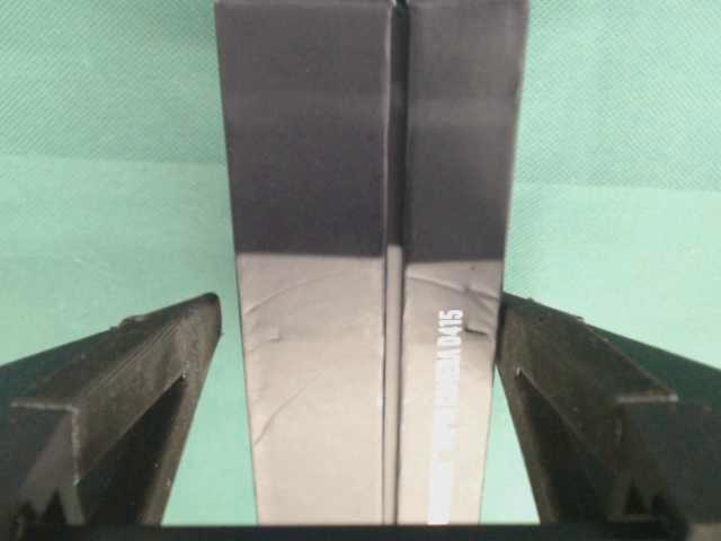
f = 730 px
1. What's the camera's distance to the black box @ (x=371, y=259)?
around 13.8 cm
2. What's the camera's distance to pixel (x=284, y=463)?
around 15.8 cm
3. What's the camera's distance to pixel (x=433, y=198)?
around 13.3 cm
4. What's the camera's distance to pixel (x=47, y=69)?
around 20.2 cm
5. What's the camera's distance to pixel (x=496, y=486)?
around 26.7 cm
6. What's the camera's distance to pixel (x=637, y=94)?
around 20.5 cm
